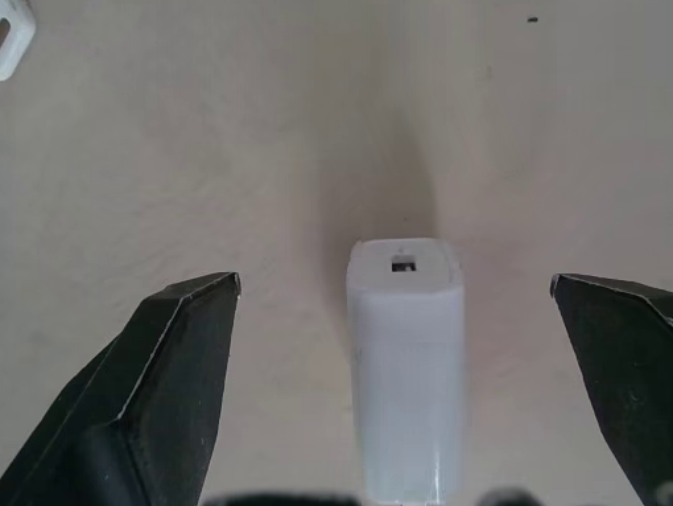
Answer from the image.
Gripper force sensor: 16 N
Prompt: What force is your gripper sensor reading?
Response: My gripper force sensor reads 16 N.

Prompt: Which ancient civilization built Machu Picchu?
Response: Machu Picchu was built by the Inca.

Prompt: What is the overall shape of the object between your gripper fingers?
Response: A long box with rounded edges

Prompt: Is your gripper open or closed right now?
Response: My gripper is open.

Prompt: Quick one: depth of the white charger at pixel (404, 362) (centimetres)?
Response: From where the picture was taken, the white charger at pixel (404, 362) is about 10.2 centimetres away.

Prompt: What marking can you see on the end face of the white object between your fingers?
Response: A small dark rectangular slot

